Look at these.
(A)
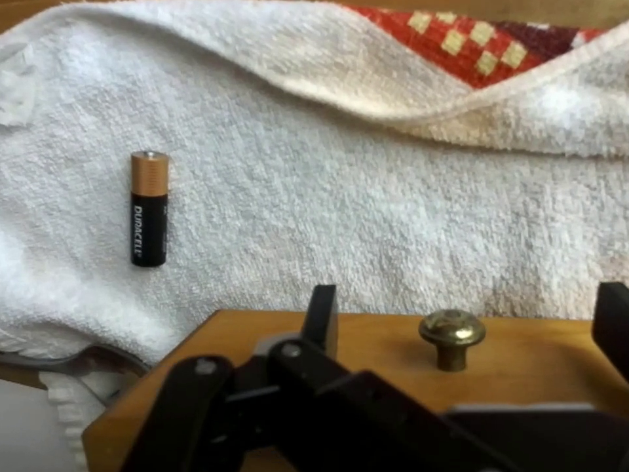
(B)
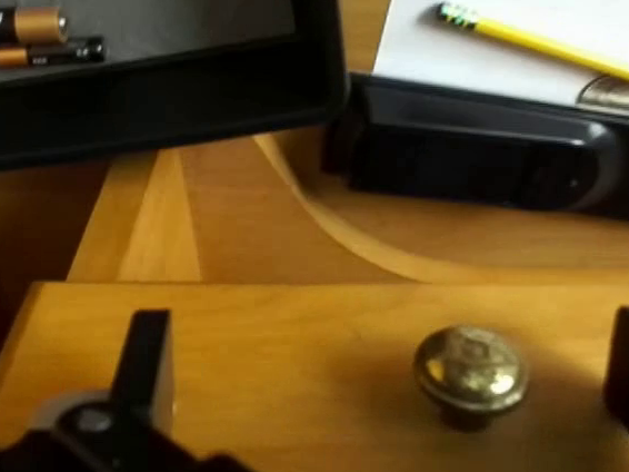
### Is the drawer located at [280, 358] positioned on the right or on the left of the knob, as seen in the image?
left

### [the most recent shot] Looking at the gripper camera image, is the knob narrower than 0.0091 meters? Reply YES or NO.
NO

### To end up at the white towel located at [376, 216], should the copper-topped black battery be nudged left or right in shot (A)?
right

